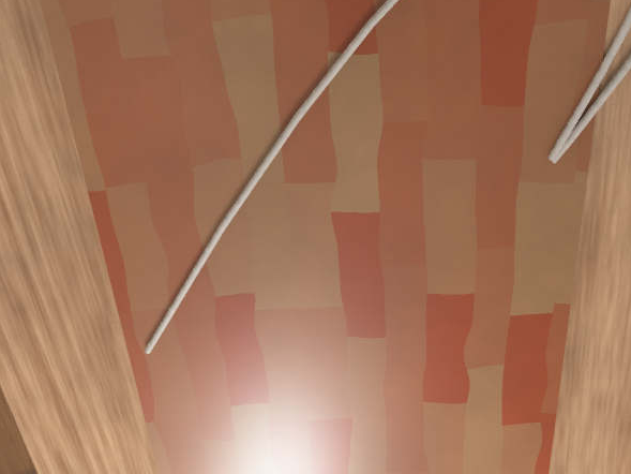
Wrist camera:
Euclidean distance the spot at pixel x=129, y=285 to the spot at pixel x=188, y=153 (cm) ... 7.8
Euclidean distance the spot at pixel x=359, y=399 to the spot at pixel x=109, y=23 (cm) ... 22.4
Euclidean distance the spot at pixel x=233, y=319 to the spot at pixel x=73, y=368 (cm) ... 9.5
